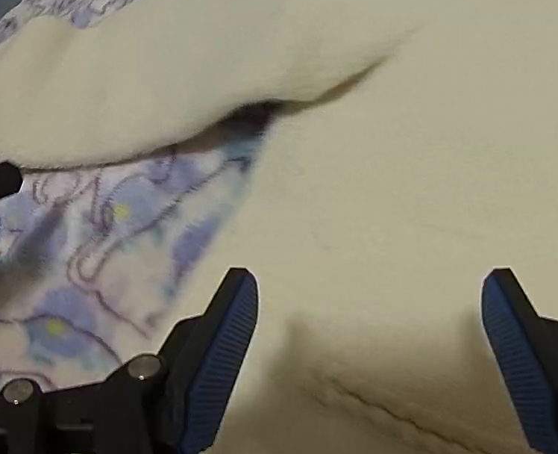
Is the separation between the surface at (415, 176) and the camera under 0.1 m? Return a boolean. false
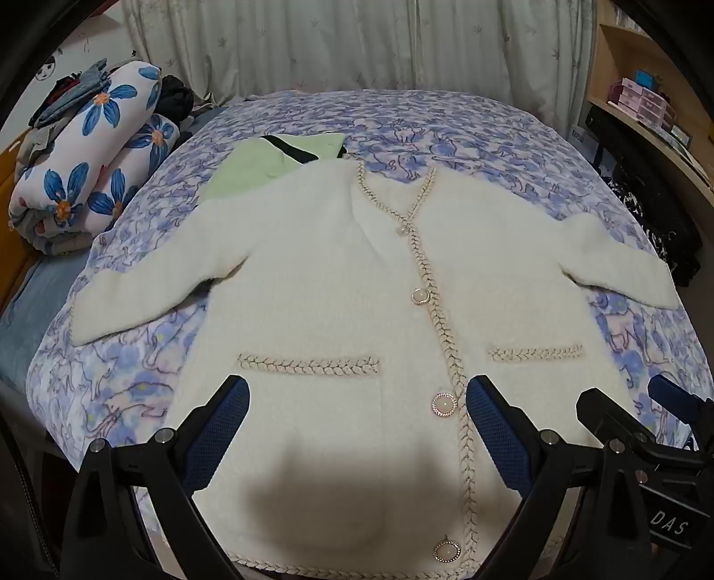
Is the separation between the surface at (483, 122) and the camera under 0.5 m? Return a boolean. false
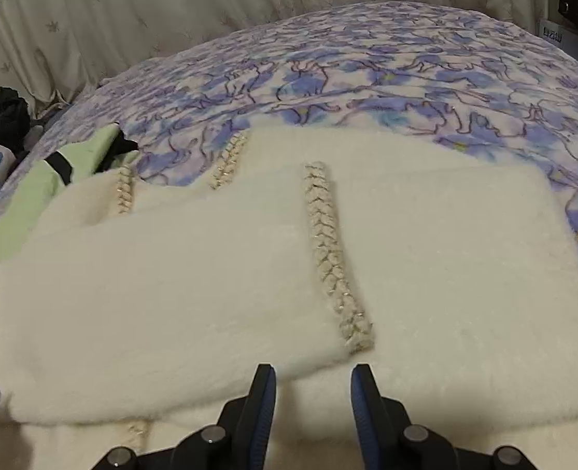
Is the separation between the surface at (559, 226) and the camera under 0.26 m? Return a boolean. true
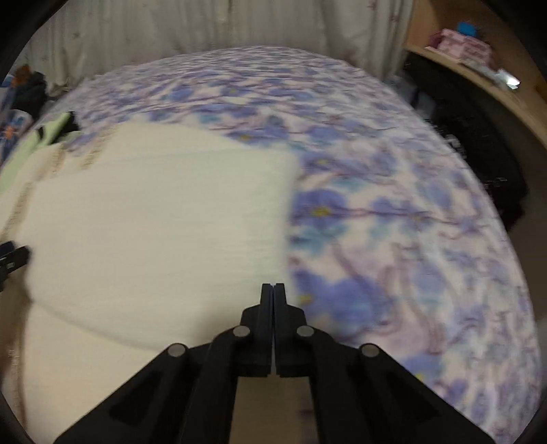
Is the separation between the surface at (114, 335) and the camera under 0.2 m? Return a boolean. true
